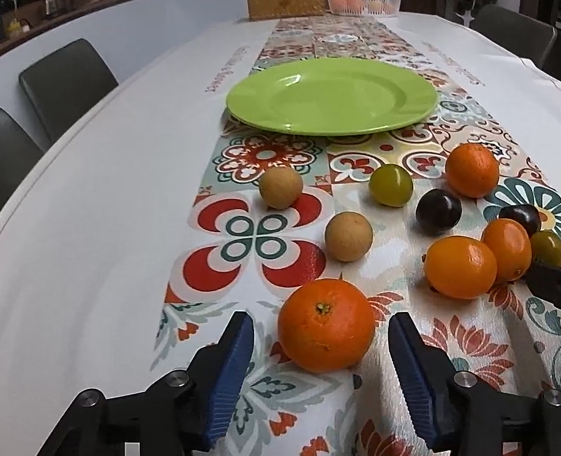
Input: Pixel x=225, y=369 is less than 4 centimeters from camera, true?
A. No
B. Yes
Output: A. No
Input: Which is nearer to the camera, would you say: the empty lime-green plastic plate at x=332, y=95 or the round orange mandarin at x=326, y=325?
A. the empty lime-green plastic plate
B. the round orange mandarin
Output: B. the round orange mandarin
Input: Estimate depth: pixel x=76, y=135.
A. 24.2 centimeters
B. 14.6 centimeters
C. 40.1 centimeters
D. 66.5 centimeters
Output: C. 40.1 centimeters
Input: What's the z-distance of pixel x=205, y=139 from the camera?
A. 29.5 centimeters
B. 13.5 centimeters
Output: A. 29.5 centimeters
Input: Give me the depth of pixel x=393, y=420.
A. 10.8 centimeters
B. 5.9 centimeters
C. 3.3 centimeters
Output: A. 10.8 centimeters
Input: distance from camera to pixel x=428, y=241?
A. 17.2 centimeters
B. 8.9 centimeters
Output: A. 17.2 centimeters
